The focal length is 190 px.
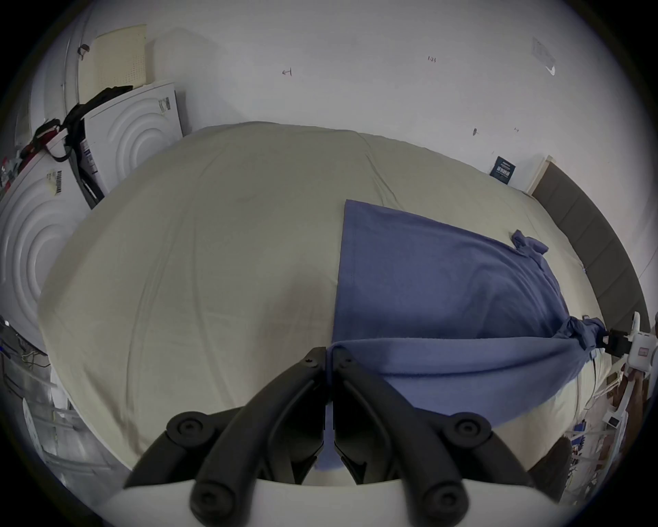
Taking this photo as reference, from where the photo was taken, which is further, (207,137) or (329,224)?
(207,137)

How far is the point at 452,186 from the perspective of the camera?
1.608ft

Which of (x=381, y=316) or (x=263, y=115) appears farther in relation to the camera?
(x=263, y=115)

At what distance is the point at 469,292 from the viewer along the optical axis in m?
0.243

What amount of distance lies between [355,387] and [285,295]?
0.169 m

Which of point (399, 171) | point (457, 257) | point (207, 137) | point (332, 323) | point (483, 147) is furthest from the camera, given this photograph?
point (483, 147)

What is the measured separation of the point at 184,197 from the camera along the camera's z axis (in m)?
0.321

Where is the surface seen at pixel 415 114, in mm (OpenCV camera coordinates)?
(419, -724, 699)

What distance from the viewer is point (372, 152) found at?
1.809ft

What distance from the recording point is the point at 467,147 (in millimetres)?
759

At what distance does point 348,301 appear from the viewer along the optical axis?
22.8 cm

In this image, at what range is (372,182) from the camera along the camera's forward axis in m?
0.411

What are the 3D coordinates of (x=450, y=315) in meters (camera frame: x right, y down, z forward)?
(0.159, 0.068, 0.218)

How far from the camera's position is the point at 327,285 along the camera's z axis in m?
0.240

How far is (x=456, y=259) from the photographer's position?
0.922 feet

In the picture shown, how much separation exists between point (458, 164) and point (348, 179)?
2.237ft

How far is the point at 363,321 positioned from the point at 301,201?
233mm

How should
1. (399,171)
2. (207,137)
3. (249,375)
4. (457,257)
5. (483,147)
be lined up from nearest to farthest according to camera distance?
(249,375) < (457,257) < (399,171) < (207,137) < (483,147)

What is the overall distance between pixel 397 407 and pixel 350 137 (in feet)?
2.607

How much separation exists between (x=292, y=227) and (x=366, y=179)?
0.760 ft

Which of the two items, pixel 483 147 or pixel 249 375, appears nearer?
pixel 249 375

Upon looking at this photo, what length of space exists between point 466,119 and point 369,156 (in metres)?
0.725

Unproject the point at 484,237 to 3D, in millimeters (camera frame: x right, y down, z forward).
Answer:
(326, -57, 323)
